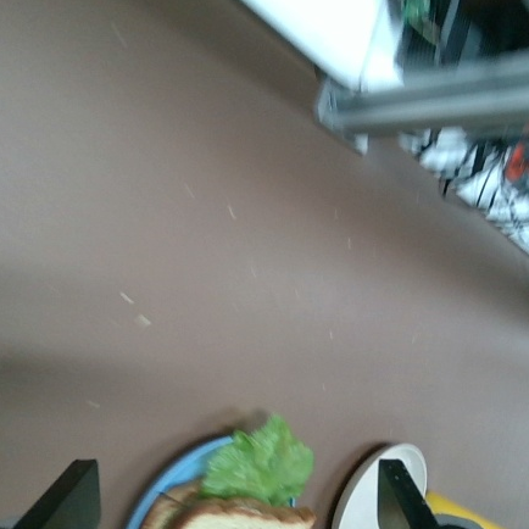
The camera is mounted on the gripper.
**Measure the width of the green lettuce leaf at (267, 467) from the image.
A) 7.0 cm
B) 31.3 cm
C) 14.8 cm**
A

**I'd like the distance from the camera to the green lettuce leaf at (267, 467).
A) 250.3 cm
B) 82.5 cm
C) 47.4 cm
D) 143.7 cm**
C

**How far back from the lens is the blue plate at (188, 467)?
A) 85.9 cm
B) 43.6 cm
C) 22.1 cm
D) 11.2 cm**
B

